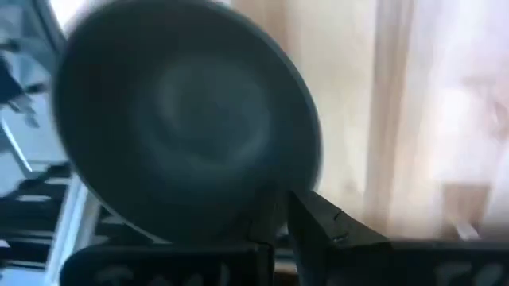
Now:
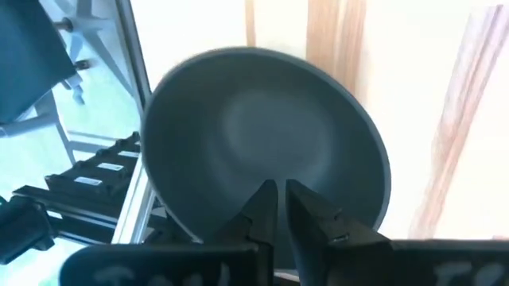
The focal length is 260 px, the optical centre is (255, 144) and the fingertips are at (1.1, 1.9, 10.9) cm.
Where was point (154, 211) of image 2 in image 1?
[104, 220]
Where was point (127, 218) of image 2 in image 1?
[68, 231]
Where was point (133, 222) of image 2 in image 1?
[75, 234]
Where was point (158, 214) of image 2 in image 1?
[108, 222]
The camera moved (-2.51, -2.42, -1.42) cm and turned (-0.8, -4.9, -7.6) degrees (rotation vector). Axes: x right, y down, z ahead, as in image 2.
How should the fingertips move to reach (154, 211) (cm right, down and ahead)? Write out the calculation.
In image 1: (104, 220)
Lens distortion: small
Corrected for the turn = (104, 220) rotated by (0.8, 4.9, 7.6) degrees = (125, 195)
Parallax in x = 125 - 154 = -29 px
Pixels from centre = 125 - 255 = -130 px
Depth = (focal length * move right - pixels from centre * move ahead) / parallax = (260 * (-2.51) - (-130) * (-1.42)) / (-29) = (-652.6 - 184.6) / (-29) = -837.2 / (-29) = 28.9 cm
Right of the camera = (x - centre x) * depth / focal length = (154 - 255) * 28.9 / 260 = -11.2 cm
Down from the camera = (y - centre y) * depth / focal length = (211 - 144) * 28.9 / 260 = 7.4 cm
From the fingertips = (right, down, depth) - fingertips = (-11.2, 7.4, 28.9) - (1.1, 1.9, 10.9) = (-12.3, 5.5, 18.0) cm
Is that point where the fingertips would close? no
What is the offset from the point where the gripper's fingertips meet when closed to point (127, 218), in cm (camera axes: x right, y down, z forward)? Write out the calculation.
In image 1: (68, 231)
Lens distortion: small
Corrected for the turn = (68, 231) rotated by (0.8, 4.9, 7.6) degrees = (92, 200)
Parallax in x = 92 - 127 = -35 px
Pixels from centre = 92 - 255 = -163 px
Depth = (focal length * move right - pixels from centre * move ahead) / parallax = (260 * (-2.51) - (-163) * (-1.42)) / (-35) = (-652.6 - 231.46) / (-35) = -884.06 / (-35) = 25.3 cm
Right of the camera = (x - centre x) * depth / focal length = (127 - 255) * 25.3 / 260 = -12.5 cm
Down from the camera = (y - centre y) * depth / focal length = (218 - 144) * 25.3 / 260 = 7.2 cm
From the fingertips = (right, down, depth) - fingertips = (-12.5, 7.2, 25.3) - (1.1, 1.9, 10.9) = (-13.6, 5.3, 14.4) cm
Is that point where the fingertips would close? no
